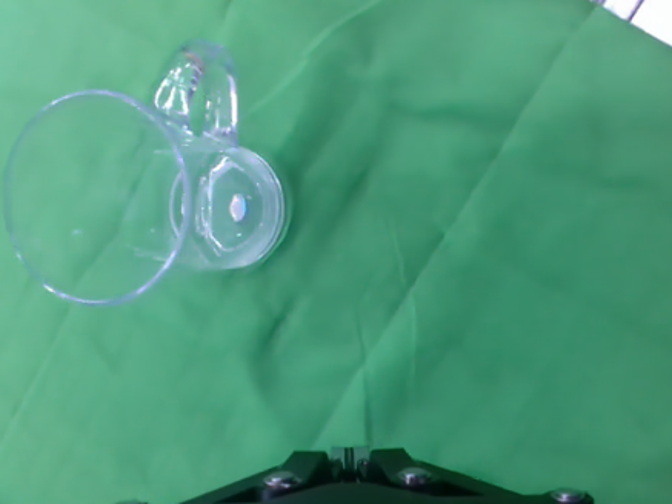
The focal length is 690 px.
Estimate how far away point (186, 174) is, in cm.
28.8
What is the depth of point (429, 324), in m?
0.39
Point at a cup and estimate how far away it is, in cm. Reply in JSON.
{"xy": [142, 197], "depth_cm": 42.9}
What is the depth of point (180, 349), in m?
0.43
